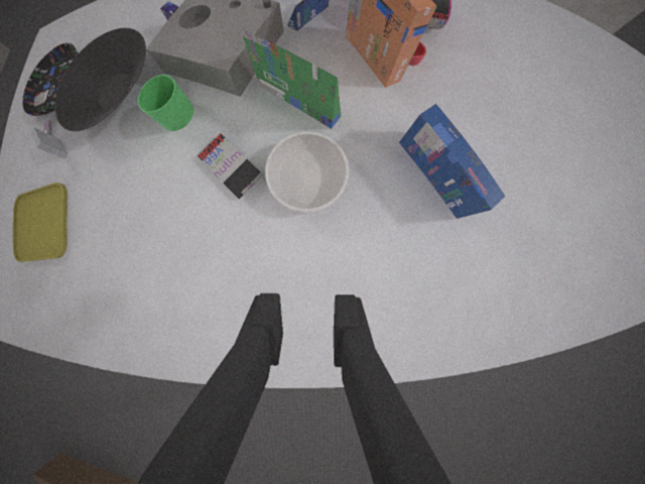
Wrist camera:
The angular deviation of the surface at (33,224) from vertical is 90 degrees.
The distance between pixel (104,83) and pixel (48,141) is 5.0in.
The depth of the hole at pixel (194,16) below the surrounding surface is 1.0in.
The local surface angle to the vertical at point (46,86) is 90 degrees.
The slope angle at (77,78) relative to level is 44 degrees.
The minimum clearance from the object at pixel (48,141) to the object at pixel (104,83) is 1.4in.
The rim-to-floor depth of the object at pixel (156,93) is 2.4in.
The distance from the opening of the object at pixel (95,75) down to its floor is 2.0in.
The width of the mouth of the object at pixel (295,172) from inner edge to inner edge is 3.3in.
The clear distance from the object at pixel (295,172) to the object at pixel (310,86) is 0.9in.
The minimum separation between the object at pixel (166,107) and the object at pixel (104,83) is 1.1in.
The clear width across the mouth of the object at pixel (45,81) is 5.7in.
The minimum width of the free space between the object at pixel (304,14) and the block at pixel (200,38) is 0.5in.
